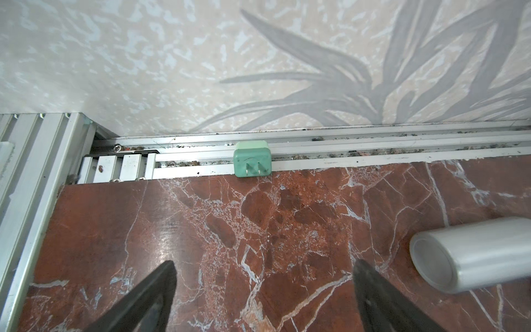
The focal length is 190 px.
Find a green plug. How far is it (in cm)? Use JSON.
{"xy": [252, 159], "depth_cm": 19.9}
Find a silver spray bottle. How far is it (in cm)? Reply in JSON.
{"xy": [470, 256], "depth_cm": 15.4}
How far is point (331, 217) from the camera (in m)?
0.204
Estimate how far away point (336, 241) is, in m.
0.195
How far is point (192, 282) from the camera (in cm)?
17.7
